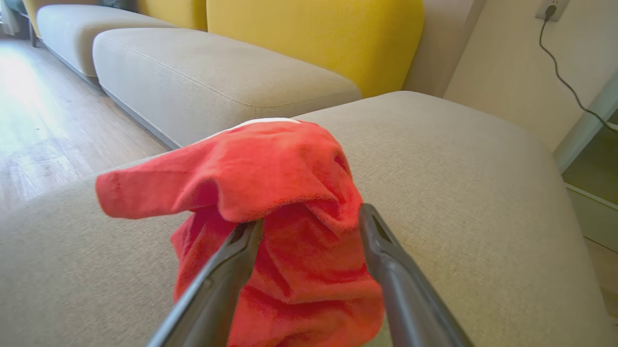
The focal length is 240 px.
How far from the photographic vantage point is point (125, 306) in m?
0.13

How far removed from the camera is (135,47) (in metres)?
0.74

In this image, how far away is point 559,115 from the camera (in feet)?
2.93

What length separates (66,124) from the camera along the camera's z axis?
954 millimetres

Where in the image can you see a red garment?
(279, 164)

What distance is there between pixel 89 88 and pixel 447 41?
1.72m

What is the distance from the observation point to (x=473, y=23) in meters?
0.89

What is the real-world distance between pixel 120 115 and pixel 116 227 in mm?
1149

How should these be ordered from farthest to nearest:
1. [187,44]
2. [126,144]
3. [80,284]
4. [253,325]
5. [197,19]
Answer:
1. [197,19]
2. [126,144]
3. [187,44]
4. [80,284]
5. [253,325]

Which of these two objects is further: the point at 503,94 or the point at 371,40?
the point at 503,94

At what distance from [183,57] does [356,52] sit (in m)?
0.52

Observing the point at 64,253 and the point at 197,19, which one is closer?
the point at 64,253

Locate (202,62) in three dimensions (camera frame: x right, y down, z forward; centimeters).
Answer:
(-27.9, -29.3, 63.0)

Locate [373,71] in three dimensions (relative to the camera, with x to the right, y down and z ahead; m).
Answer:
(0.214, -0.331, 0.776)

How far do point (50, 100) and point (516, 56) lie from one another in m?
2.08

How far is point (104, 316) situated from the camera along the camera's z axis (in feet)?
0.42

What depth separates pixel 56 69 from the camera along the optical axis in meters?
1.41

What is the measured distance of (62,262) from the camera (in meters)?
0.15
